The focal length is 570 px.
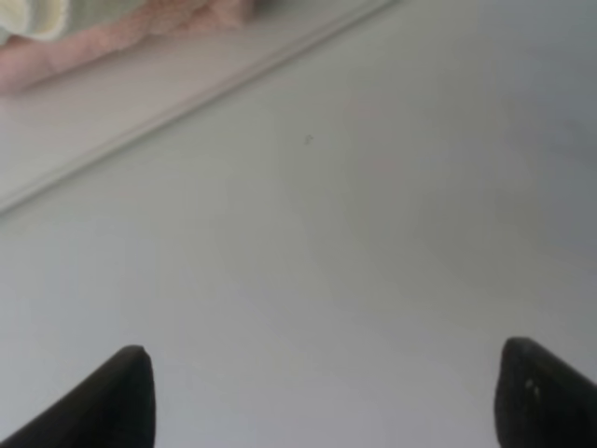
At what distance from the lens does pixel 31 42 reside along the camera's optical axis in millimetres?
210

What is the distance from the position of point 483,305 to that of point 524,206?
0.052 metres

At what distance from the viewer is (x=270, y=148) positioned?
0.843 feet

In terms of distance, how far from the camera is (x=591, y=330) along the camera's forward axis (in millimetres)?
269

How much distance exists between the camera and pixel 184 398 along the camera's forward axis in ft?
0.763

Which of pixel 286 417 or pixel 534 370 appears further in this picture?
pixel 286 417

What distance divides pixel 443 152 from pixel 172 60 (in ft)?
0.433

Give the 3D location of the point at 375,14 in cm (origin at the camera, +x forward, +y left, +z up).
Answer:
(27.5, -3.8, 10.0)

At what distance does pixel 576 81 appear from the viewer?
288mm

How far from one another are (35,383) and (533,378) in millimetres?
197

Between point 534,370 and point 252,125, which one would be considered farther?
point 252,125

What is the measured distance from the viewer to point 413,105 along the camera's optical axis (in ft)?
0.893

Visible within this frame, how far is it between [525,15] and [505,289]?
13.9cm

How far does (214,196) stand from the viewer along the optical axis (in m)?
0.248

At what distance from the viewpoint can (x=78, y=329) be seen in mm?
230

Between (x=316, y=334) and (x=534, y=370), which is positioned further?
(x=316, y=334)

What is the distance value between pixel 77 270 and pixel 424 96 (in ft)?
0.576

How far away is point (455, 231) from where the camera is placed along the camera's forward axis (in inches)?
10.48

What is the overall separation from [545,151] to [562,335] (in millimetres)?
88

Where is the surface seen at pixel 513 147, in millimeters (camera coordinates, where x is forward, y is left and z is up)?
(277, -105, 36)

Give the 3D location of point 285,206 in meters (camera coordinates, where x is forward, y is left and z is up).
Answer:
(0.254, 0.005, 0.007)
